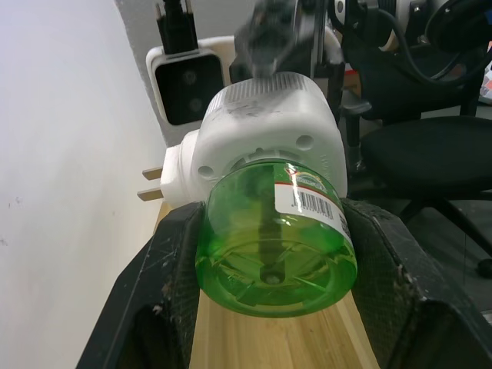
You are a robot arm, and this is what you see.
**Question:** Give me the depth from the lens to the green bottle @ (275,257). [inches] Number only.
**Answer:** 3.0

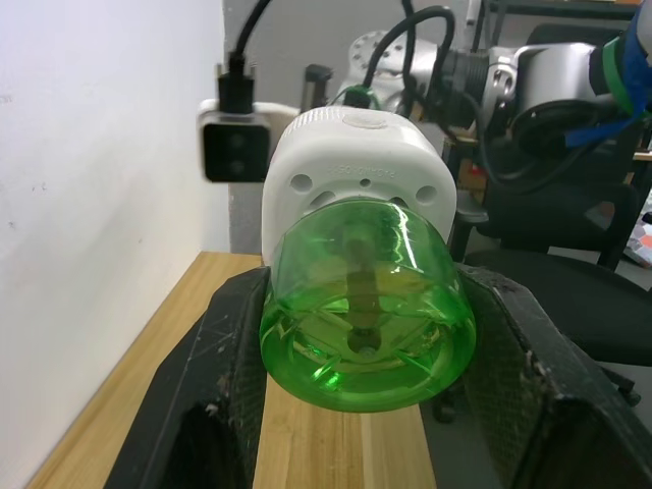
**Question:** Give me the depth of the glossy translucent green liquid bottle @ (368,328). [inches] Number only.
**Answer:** 2.9

